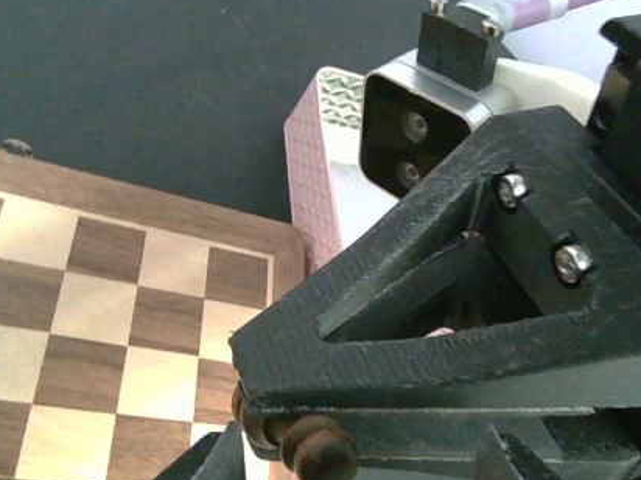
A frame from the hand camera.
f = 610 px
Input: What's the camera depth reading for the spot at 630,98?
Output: 11.3 centimetres
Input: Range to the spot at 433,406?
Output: 10.2 centimetres
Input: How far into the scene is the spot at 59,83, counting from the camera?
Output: 34.9 centimetres
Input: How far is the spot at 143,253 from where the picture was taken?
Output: 28.9 centimetres
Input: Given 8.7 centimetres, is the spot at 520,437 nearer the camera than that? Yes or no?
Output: no
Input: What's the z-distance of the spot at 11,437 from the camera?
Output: 22.5 centimetres
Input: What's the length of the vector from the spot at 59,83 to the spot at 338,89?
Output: 16.2 centimetres
